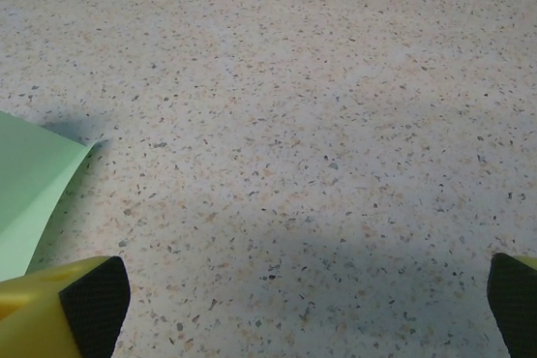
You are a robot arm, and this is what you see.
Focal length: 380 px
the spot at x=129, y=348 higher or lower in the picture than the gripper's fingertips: lower
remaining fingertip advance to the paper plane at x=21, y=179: 99 mm
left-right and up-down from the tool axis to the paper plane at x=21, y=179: left 151 mm, then down 37 mm
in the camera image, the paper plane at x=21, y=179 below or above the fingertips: above
